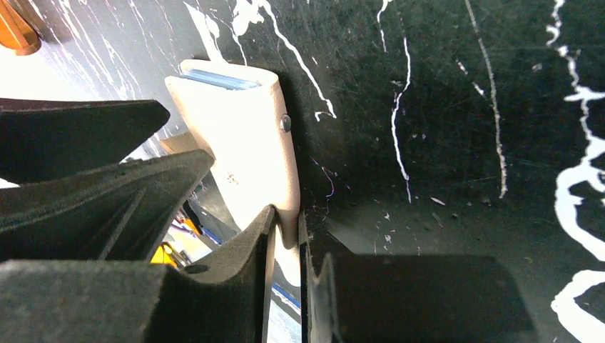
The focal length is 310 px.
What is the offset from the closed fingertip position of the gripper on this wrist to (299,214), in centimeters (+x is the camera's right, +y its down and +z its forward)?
(0.6, 0.2, 0.6)

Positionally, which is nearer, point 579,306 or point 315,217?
point 579,306

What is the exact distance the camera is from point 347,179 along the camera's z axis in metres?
0.123

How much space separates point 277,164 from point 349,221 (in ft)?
0.140

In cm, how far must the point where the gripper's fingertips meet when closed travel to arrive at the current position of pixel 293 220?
0.6

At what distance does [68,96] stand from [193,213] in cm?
36.4

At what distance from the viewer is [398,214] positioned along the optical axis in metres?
0.114

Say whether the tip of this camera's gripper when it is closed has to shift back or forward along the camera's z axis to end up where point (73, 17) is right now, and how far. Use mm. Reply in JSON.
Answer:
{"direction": "forward", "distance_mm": 98}

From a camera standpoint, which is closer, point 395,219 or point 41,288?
point 41,288

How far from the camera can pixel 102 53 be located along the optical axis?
9.87 inches

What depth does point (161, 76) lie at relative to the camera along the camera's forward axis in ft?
0.634

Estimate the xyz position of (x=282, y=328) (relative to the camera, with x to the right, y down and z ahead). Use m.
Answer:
(-0.030, 0.225, 0.452)

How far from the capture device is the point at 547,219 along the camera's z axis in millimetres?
76

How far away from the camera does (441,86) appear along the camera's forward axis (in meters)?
0.075

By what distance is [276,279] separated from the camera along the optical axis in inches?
11.84

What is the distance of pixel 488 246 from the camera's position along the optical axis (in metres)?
0.093

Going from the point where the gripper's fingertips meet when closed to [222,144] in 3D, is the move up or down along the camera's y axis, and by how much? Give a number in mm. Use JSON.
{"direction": "up", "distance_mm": 32}

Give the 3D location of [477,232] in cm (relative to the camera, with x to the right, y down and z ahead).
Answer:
(5.3, 1.8, 9.4)

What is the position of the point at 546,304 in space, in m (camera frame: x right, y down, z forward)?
(0.072, 0.038, 0.091)

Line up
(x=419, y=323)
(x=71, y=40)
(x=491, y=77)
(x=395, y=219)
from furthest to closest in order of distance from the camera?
(x=71, y=40), (x=395, y=219), (x=491, y=77), (x=419, y=323)

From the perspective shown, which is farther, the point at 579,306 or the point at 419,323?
the point at 579,306

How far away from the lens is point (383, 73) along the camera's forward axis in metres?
0.083

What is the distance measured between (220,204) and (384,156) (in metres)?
0.207

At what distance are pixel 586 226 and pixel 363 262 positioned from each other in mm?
68

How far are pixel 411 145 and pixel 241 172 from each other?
9.0cm

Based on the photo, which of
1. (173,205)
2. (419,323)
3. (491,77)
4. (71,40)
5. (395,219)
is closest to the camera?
(419,323)

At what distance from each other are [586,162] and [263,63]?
0.099 metres
